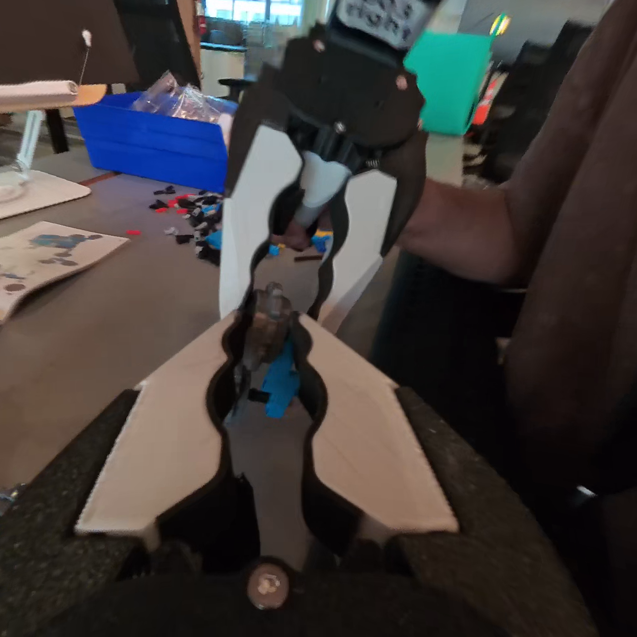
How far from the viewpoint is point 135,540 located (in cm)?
5.4

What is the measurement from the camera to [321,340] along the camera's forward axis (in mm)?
115

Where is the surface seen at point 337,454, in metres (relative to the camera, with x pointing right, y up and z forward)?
(0.003, -0.029, 0.075)

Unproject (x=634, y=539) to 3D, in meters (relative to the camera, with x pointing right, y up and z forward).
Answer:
(0.140, -0.100, 0.176)

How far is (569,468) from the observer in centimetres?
23.6

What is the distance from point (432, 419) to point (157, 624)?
2.63 inches

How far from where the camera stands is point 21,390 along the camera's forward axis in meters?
0.228

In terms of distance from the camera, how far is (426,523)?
6.4 cm

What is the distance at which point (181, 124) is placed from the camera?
0.554 m

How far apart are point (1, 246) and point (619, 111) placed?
529 millimetres

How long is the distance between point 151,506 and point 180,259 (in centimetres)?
39.0

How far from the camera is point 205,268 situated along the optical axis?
15.88 inches

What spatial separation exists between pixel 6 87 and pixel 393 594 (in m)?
0.569

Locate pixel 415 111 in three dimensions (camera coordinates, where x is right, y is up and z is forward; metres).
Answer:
(0.045, 0.100, 0.197)

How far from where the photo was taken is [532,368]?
28.4 cm

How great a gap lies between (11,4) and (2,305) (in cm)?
37.1

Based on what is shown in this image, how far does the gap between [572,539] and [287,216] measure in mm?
231

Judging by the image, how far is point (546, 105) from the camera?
1400 mm
